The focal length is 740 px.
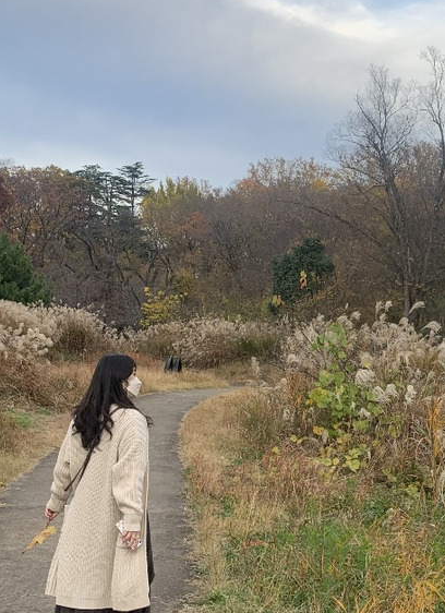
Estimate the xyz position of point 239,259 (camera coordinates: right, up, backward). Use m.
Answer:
(1.01, 2.89, -47.78)

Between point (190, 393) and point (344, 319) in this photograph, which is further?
point (190, 393)

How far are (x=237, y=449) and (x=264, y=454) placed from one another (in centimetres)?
84

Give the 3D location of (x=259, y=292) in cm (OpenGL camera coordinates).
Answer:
(212, 72, -4469)

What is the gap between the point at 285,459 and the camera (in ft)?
26.1

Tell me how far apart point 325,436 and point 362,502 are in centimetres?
150

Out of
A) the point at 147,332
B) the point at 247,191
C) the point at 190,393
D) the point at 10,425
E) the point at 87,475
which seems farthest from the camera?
the point at 247,191

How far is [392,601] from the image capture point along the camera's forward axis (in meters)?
3.80

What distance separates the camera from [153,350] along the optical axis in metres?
28.9

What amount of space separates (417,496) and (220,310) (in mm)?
35240

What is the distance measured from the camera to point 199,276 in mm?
47650

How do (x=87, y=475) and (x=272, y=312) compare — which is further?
(x=272, y=312)

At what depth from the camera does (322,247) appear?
119 ft

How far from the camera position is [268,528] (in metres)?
6.21

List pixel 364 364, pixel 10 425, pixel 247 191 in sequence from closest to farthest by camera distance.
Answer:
pixel 364 364 < pixel 10 425 < pixel 247 191

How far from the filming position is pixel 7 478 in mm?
8617

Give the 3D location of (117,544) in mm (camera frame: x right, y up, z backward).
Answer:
(-595, -1348, -4054)

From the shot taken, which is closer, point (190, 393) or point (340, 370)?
point (340, 370)

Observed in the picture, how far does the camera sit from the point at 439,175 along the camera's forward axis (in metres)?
33.9

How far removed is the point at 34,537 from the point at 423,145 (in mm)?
34014

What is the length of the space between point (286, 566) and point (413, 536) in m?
0.90

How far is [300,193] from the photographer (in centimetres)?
4839

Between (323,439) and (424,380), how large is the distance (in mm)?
1297
